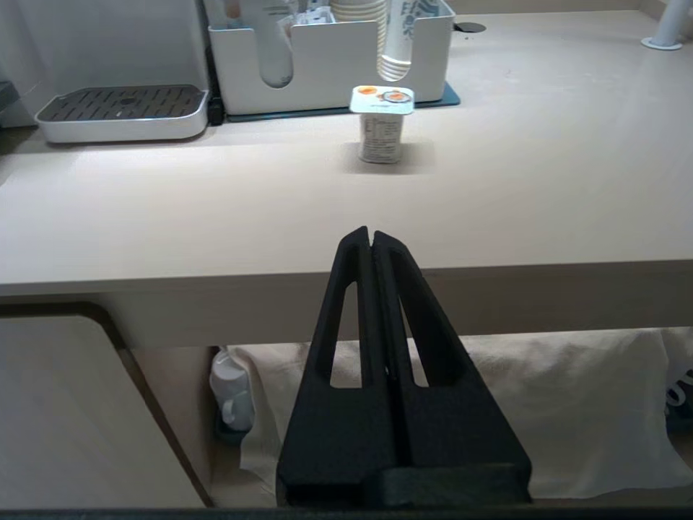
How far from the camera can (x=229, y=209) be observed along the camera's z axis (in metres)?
0.444

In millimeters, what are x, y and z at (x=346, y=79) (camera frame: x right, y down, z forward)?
(-1, -216, 566)

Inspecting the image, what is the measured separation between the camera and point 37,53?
540mm

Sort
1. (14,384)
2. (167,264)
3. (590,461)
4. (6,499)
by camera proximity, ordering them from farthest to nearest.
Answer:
(590,461) → (6,499) → (14,384) → (167,264)

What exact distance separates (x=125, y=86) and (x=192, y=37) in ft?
0.382

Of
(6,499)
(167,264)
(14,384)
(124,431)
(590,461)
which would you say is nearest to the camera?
(167,264)

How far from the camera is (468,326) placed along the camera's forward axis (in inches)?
17.26

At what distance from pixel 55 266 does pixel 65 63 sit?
0.314 metres

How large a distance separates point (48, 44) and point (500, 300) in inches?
22.62

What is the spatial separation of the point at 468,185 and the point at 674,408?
0.618m

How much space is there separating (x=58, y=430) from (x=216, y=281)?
0.319m

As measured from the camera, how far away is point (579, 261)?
39.2 cm

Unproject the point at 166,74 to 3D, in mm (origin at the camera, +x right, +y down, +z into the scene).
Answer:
(-224, -230, 578)

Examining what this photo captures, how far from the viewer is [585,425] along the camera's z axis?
73.1 centimetres

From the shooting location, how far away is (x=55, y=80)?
0.563 m

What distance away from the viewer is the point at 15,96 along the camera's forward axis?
527 millimetres

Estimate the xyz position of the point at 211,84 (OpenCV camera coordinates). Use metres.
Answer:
(-0.169, -0.219, 0.583)

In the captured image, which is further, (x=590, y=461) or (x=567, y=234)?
(x=590, y=461)

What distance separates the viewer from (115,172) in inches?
19.33

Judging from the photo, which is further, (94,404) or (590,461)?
(590,461)

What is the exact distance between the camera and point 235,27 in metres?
0.515

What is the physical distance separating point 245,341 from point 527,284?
0.847 feet

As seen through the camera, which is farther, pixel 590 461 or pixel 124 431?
pixel 590 461
